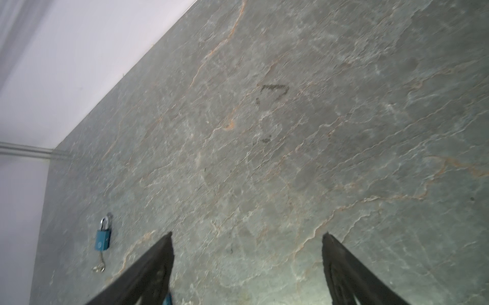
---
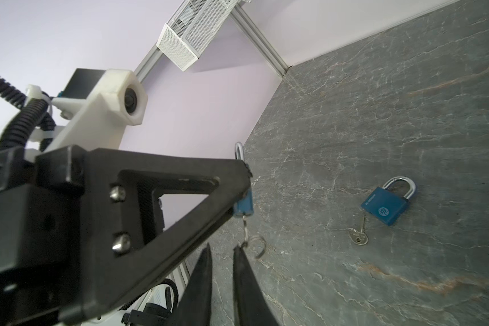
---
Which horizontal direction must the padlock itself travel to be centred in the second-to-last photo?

right

